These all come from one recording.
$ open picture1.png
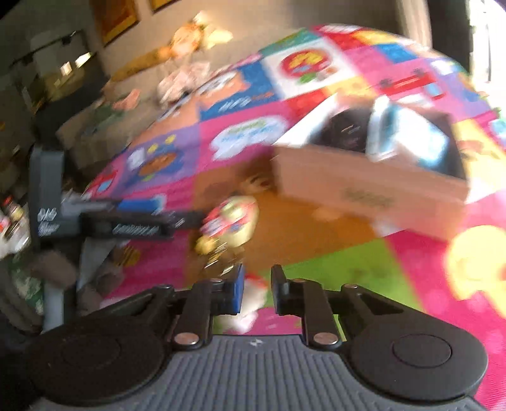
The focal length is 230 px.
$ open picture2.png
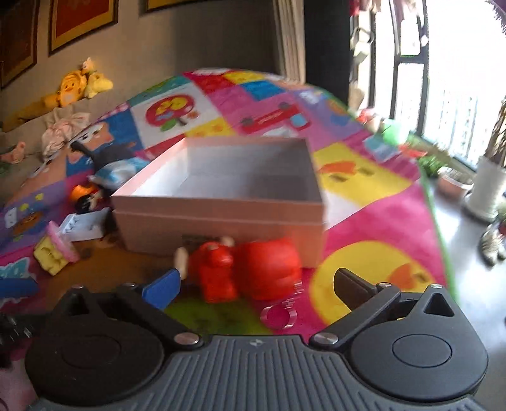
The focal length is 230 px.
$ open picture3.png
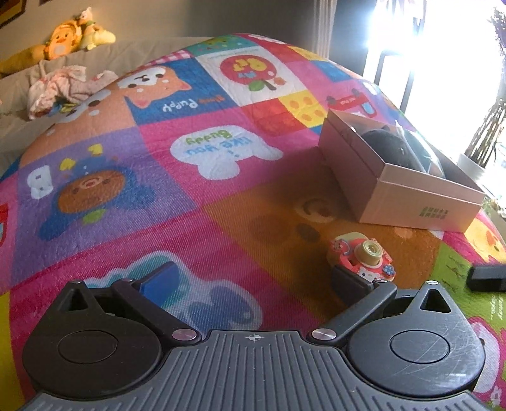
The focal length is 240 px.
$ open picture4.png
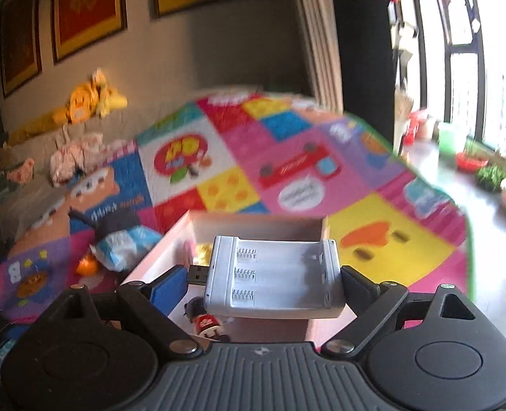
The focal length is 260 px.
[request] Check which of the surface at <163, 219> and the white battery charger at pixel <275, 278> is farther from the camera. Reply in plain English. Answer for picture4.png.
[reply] Of the surface at <163, 219> and the white battery charger at pixel <275, 278>, the one farther from the camera is the surface at <163, 219>.
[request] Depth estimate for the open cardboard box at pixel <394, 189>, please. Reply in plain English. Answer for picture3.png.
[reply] The open cardboard box at pixel <394, 189> has a depth from the camera of 196 millimetres.
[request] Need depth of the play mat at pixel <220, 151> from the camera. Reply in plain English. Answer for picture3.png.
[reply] The play mat at pixel <220, 151> is at a depth of 311 millimetres.
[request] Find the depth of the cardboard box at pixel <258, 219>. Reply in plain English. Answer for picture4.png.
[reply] The depth of the cardboard box at pixel <258, 219> is 350 millimetres.
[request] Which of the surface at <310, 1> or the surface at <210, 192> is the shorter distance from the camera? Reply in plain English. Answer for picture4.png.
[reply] Comparing the surface at <310, 1> and the surface at <210, 192>, the smaller distance from the camera belongs to the surface at <210, 192>.
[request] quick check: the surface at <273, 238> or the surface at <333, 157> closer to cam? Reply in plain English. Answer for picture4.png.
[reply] Comparing how far the surface at <273, 238> and the surface at <333, 157> are from the camera, the nearer is the surface at <273, 238>.
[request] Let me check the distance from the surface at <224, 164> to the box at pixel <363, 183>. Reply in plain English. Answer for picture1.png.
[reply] The direct distance between the surface at <224, 164> and the box at pixel <363, 183> works out to 227 millimetres.
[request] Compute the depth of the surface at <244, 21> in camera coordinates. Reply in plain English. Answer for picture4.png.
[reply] Relative to the camera, the surface at <244, 21> sits at a depth of 1170 millimetres.
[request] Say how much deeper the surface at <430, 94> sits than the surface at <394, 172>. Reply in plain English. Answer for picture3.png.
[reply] The additional distance from the camera to the surface at <430, 94>, beyond the surface at <394, 172>, is 1767 millimetres.
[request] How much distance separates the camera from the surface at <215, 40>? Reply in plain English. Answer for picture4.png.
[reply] The camera sees the surface at <215, 40> at a depth of 1238 millimetres.
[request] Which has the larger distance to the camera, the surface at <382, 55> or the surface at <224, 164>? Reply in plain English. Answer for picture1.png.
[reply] Depth comparison of the surface at <382, 55> and the surface at <224, 164>: the farther is the surface at <382, 55>.
